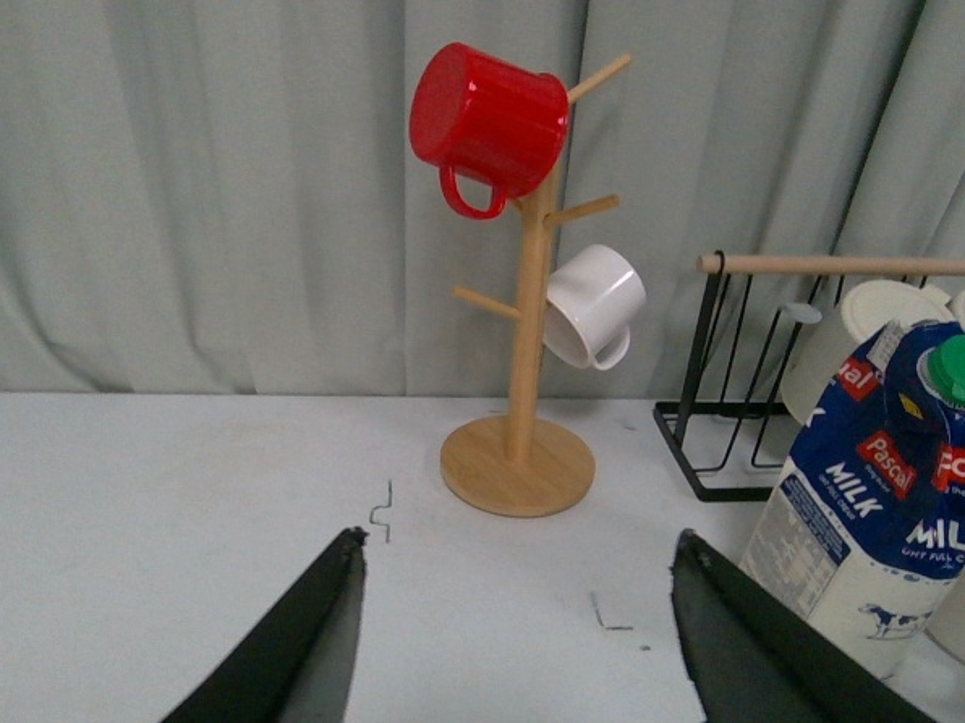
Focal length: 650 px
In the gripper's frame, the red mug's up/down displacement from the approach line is 3 cm up.
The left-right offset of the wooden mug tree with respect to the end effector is 5 cm to the right.
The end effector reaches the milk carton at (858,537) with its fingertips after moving 19 cm to the right, 14 cm down and 16 cm forward.
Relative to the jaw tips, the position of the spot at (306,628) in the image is lower.
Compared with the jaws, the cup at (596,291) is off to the right.
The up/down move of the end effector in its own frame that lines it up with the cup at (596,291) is 9 cm down.
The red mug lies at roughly 34 cm from the camera.
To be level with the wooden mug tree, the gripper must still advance 35 cm.
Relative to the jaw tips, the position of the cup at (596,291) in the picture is higher.
